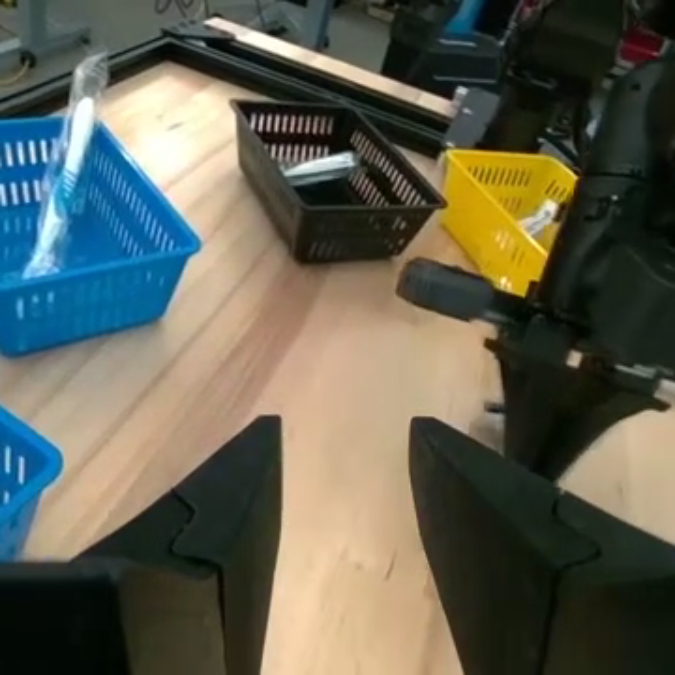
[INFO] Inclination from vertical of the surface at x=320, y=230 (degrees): 9°
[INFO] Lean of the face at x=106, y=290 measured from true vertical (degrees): 11°
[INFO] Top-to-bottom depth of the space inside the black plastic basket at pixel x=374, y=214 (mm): 48 millimetres
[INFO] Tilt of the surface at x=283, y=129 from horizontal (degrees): 72°
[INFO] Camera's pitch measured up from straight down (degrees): 50°
